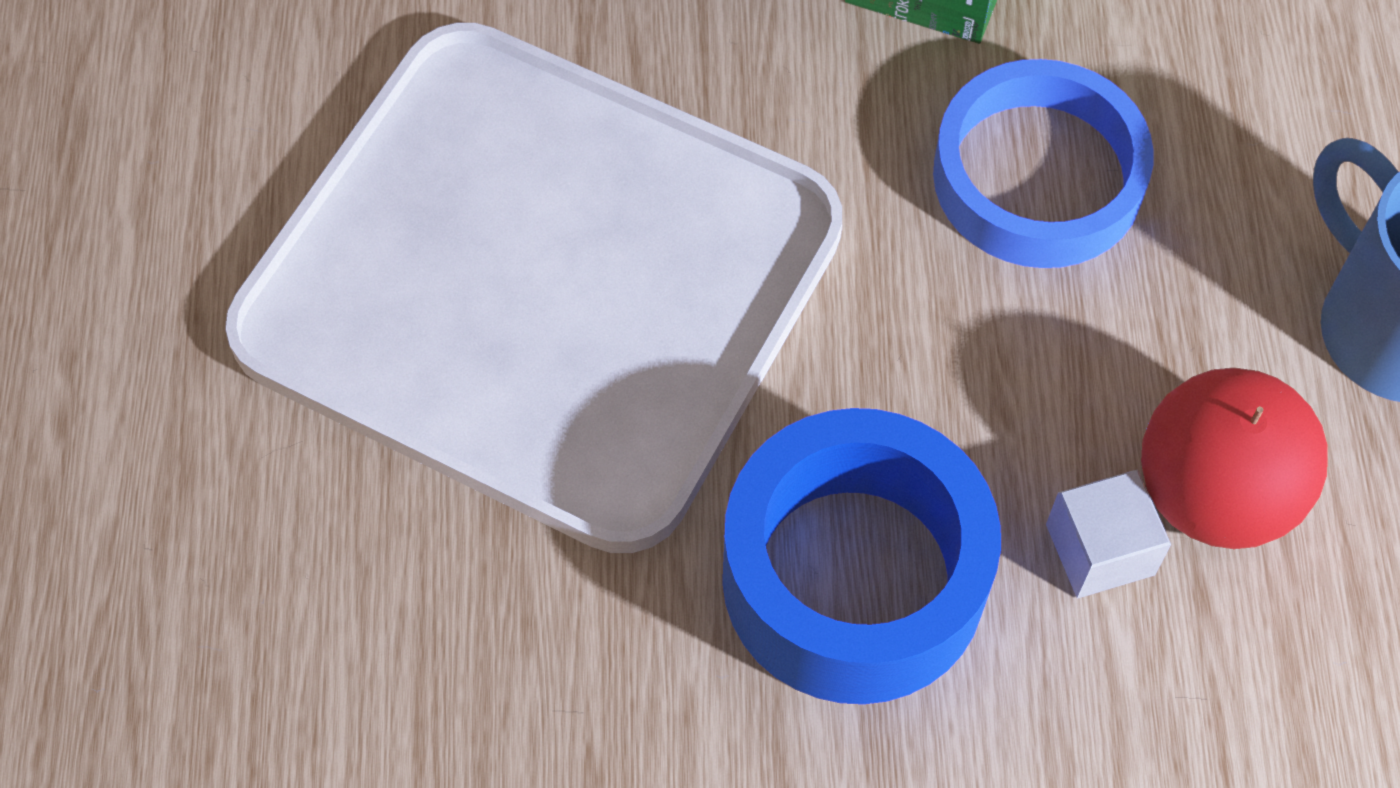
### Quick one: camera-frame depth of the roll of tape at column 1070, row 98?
Approx. 966 mm

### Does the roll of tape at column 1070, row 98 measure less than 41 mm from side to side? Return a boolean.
False

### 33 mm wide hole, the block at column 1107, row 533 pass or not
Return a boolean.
False

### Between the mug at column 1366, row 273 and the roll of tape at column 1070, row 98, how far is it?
Approx. 164 mm

